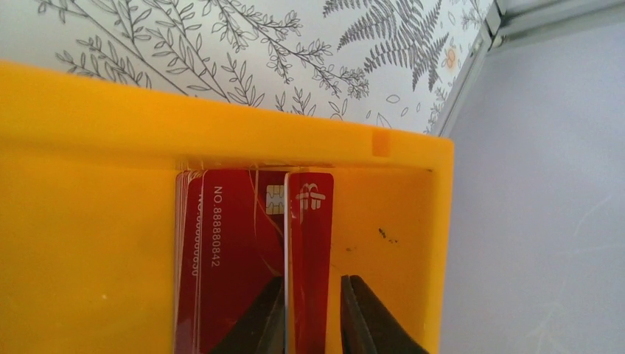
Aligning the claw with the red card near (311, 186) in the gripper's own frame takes 0.1 inches left and 0.7 inches up.
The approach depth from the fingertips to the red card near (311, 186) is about 1.3 inches.
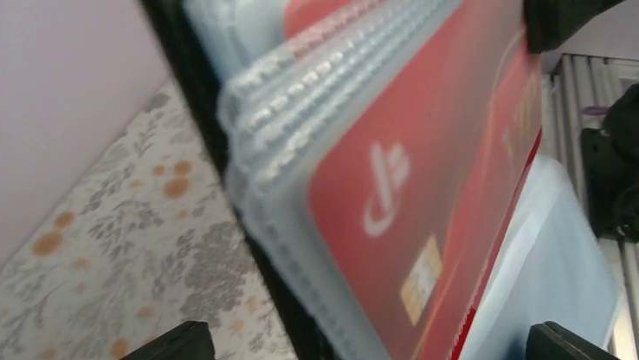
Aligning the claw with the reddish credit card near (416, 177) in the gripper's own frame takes 0.2 inches right and 2.1 inches up.
